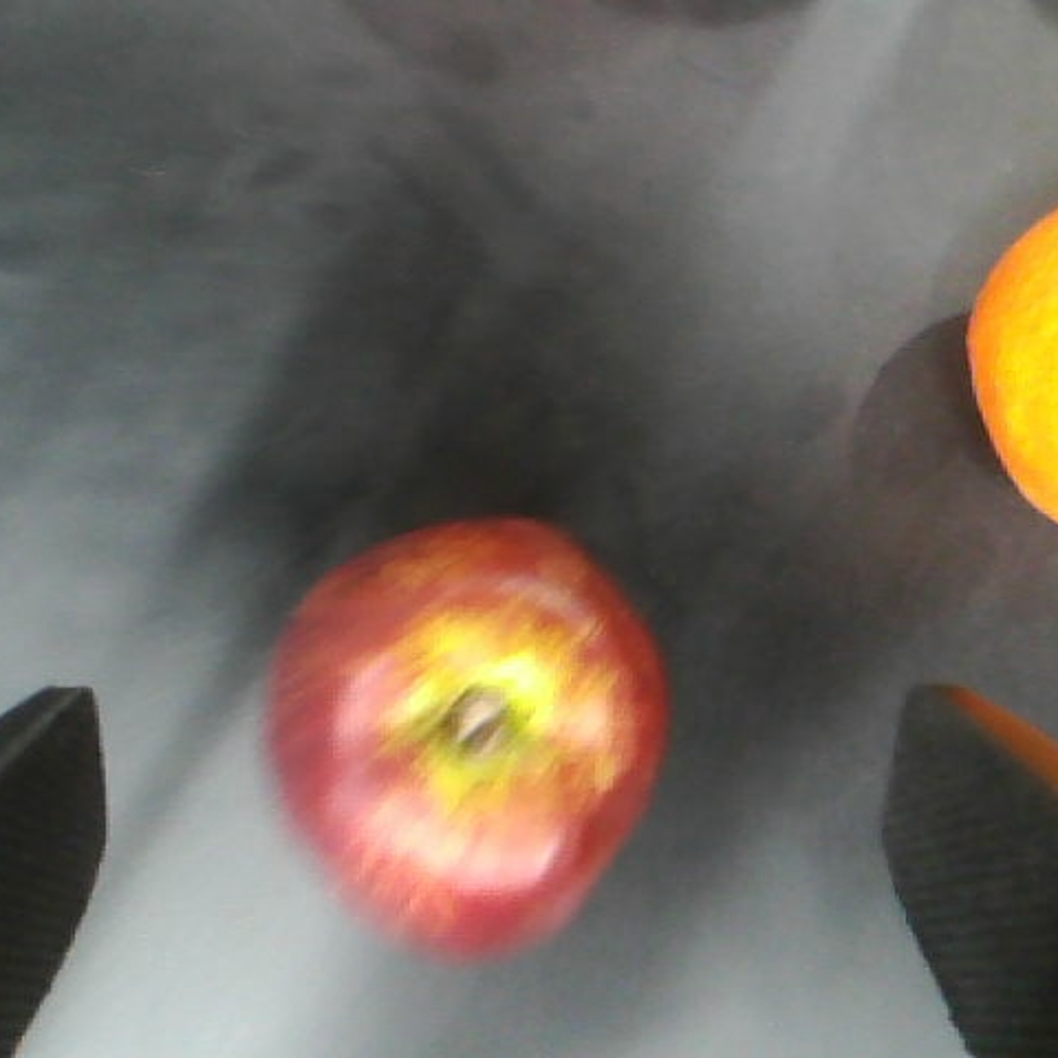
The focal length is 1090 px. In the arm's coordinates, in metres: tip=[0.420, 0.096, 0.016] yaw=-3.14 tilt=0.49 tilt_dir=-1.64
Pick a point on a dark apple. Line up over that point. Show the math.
Dark apple: at (468, 715)
Spot straight below the gripper: (483, 725)
Gap right in the image ≈ -0.002 m
Gap up in the image ≈ 0.001 m
Image right, in the arm's axes = (cos(yaw), sin(yaw)) = (cos(-3.14), sin(-3.14)) = (-1.000, -0.002)
Image up, in the arm's axes = (-sin(yaw), cos(yaw)) = (0.002, -1.000)
Move = gap right × image right + gap up × image up = -0.002 × (-1.000, -0.002) + 0.001 × (0.002, -1.000) = (0.002, -0.001) m
New position = tip + move = (0.420, 0.096) + (0.002, -0.001) = (0.422, 0.095) m
Length of the move = √(0.002² + (-0.001)²) = 0.002 m
Lined up to begin with (within 0.02 m)? 0.002 < 0.02, so yes
